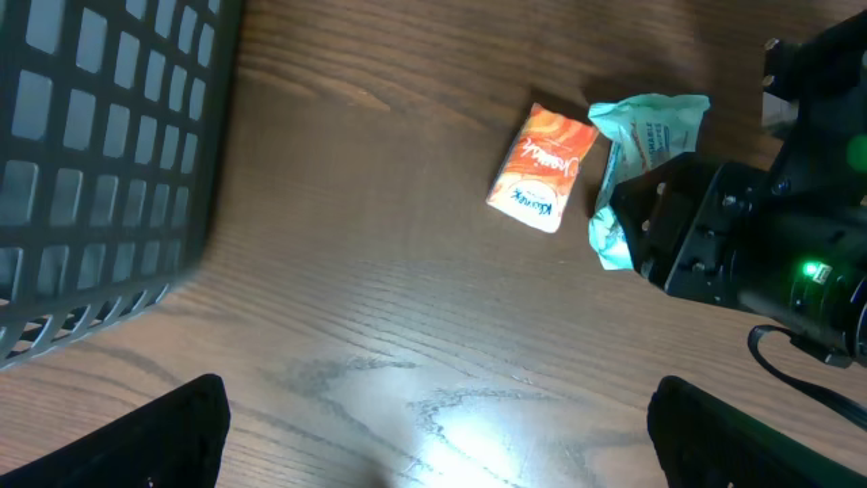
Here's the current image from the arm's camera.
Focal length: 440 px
Could a small rightward step, from the camera's view, help line the gripper up with the orange packet seen at (531, 190)? Answer in JSON.
=> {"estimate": "yes"}
Which way, left or right, should you tell someone standing behind the camera and facing the same way to turn so the teal packet seen at (648, 124) is straight ahead? Answer in JSON.
=> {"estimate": "right"}
